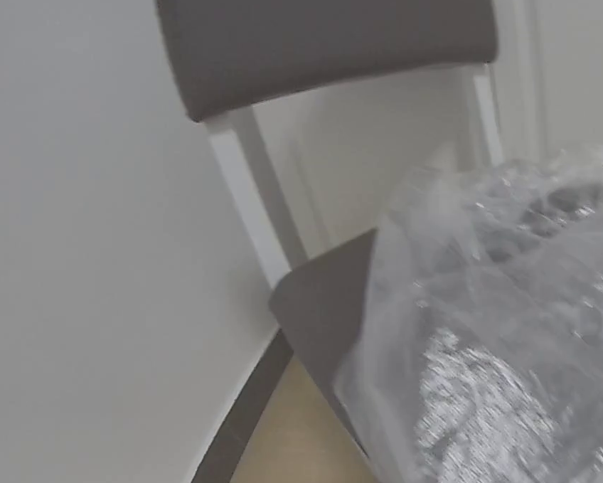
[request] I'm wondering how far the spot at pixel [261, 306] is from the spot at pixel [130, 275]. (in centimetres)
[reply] 37.0 cm
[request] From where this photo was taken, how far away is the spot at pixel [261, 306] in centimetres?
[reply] 96.3 cm
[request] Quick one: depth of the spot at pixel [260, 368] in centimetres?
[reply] 89.9 cm
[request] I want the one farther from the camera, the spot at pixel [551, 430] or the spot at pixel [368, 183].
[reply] the spot at pixel [368, 183]
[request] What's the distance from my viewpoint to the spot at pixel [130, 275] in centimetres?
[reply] 67.3 cm
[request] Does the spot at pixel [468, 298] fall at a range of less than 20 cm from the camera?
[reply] yes
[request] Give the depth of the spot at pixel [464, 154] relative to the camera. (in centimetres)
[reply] 54.8 cm
